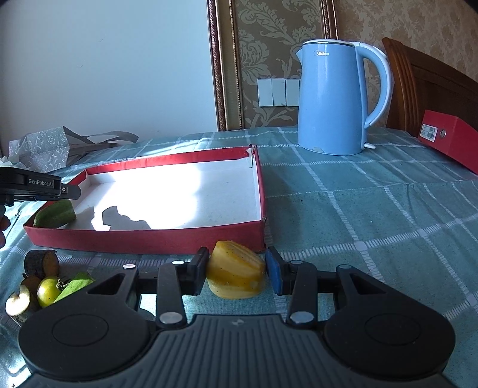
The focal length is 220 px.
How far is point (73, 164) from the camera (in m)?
0.49
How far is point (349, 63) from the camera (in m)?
0.32
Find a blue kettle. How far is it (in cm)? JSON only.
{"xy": [335, 98], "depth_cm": 36.3}
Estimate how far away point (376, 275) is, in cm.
15.5
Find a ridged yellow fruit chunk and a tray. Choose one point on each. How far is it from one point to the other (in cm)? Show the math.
Ridged yellow fruit chunk: at (236, 275), depth ~ 12.0 cm
Tray: at (143, 239), depth ~ 18.5 cm
Offset across the image ~ 8.3 cm
Depth offset = 18.5 - 12.0 = 6.5 cm
Distance = sqrt(offset across the image**2 + depth offset**2) = sqrt(8.3**2 + 6.5**2) = 10.5 cm
